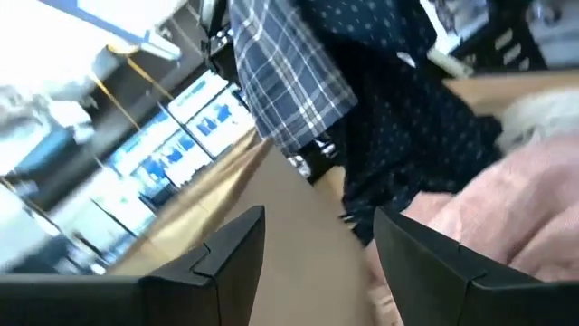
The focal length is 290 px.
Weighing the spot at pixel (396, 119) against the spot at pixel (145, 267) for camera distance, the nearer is the spot at pixel (396, 119).
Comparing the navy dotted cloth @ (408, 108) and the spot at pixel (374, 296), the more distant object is the navy dotted cloth @ (408, 108).
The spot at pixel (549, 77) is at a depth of thirty-five centimetres.
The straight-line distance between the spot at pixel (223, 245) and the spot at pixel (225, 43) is seventy-two centimetres.
